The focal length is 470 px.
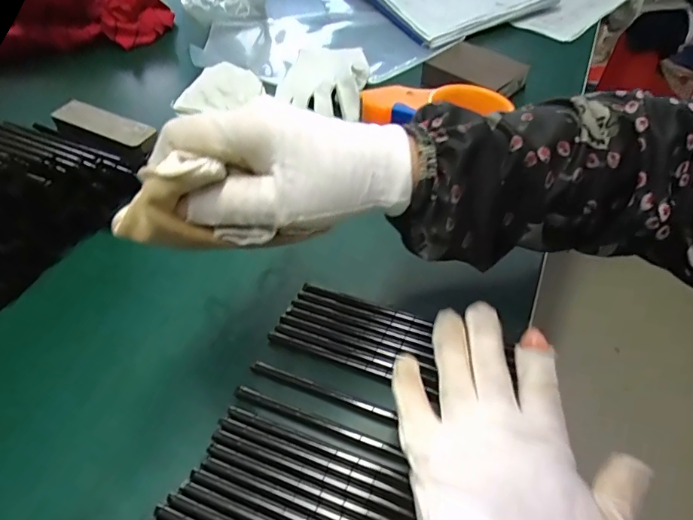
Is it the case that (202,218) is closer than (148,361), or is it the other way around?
(202,218)

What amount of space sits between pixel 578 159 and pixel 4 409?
0.392m

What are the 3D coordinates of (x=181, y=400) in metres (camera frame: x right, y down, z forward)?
(-0.110, 0.093, 0.311)

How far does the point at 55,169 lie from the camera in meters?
0.374

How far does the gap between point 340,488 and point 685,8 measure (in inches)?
63.46

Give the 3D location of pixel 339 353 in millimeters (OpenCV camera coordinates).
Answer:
(-5, 64, 321)

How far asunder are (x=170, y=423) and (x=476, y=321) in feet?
0.665

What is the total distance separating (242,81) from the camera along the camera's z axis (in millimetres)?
513

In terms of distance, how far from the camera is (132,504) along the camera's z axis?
0.270 metres

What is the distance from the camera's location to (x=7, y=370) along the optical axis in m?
0.335

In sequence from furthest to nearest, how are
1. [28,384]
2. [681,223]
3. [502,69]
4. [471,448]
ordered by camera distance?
1. [502,69]
2. [28,384]
3. [681,223]
4. [471,448]

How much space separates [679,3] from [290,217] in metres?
1.551

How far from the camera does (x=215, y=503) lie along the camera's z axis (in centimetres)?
26.3

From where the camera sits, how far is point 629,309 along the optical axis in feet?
1.818

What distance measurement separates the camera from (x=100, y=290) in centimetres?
37.3

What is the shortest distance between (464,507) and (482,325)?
4.08 inches

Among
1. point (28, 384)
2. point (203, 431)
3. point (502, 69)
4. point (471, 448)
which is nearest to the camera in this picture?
point (471, 448)

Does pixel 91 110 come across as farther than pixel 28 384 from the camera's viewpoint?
Yes

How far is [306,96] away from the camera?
0.521m

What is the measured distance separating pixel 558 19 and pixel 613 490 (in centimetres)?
65.7

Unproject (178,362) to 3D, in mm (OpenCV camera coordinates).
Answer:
(-119, 72, 332)

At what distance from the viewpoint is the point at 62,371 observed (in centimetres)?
33.4

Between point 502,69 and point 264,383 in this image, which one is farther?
point 502,69
